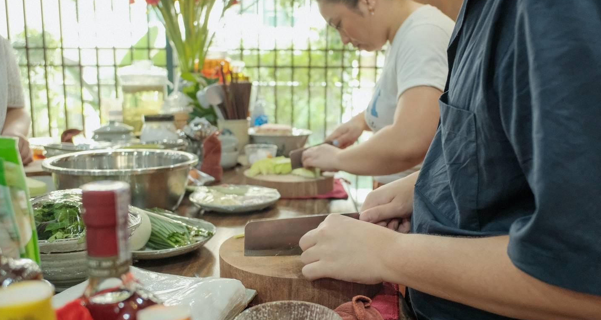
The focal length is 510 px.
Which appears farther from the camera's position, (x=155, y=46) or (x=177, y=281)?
(x=155, y=46)

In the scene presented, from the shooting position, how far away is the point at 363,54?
5.34 metres

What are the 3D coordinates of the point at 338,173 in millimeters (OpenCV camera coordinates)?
(202, 72, 2680)

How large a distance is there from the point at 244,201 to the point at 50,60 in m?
4.55

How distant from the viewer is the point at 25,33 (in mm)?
4831

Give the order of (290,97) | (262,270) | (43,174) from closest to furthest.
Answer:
(262,270)
(43,174)
(290,97)

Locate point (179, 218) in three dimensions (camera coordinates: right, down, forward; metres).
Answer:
(-0.31, 0.15, 1.31)

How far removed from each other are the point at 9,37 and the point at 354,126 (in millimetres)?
3898

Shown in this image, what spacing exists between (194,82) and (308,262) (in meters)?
2.33

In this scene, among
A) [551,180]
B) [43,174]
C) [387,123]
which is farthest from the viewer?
[387,123]

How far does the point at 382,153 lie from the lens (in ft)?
6.56

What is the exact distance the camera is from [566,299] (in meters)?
0.62

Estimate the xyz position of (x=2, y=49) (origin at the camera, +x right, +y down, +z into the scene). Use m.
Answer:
(-1.25, -0.46, 2.15)

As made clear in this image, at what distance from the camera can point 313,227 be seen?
3.65 ft

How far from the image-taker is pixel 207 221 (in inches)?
58.4

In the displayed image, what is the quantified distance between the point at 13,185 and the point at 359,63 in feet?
14.6

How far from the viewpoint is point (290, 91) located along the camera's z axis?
218 inches

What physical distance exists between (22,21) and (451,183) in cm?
528

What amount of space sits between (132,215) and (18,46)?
4.97m

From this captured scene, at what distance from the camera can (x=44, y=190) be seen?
1.41 meters

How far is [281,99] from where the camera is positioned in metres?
5.77

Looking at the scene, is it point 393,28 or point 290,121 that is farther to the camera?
point 290,121

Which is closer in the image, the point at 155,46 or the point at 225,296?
the point at 225,296
